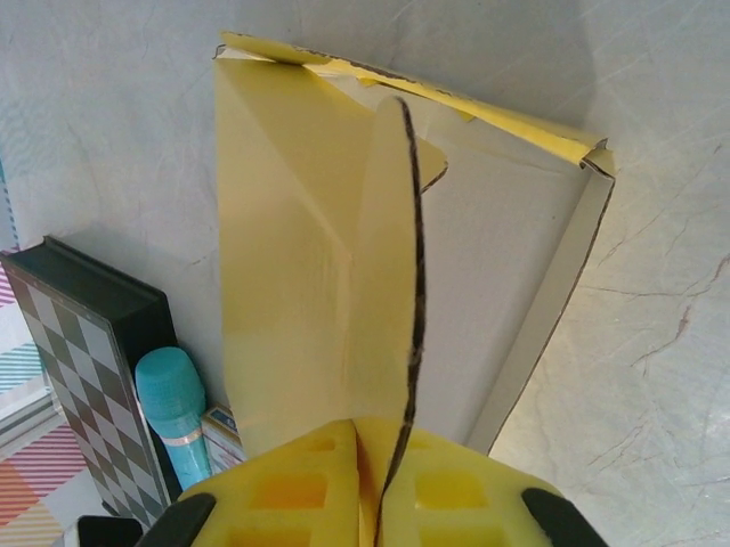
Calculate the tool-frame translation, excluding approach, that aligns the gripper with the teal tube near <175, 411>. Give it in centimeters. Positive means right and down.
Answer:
-13.6, 15.9
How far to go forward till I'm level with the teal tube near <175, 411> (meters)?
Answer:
0.177
